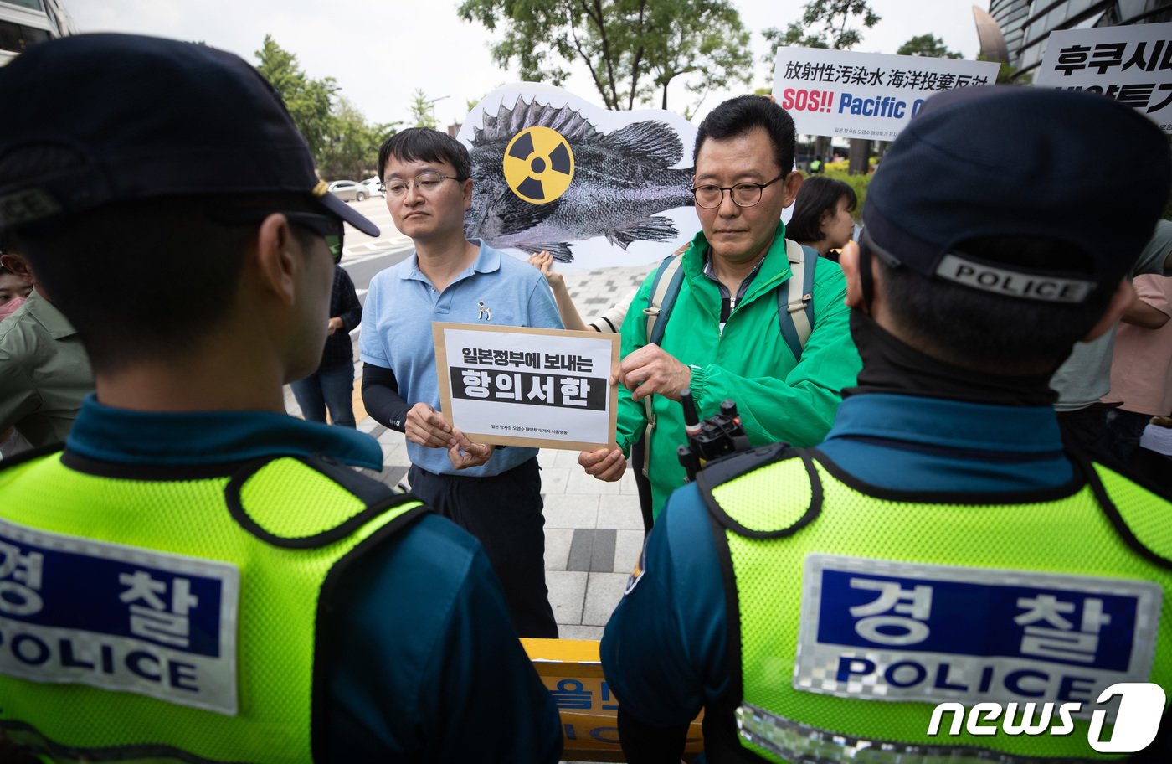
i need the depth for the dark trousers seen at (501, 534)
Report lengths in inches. about 55.1 inches
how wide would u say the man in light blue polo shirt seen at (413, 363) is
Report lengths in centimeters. about 40.3 centimeters
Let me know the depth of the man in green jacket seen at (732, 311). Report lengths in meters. about 1.149 meters
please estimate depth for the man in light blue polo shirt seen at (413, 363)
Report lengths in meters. about 1.370 meters
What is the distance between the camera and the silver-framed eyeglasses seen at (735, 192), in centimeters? about 115.1 centimeters
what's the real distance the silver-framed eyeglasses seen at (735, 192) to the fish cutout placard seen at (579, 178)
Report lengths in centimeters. about 43.1 centimeters
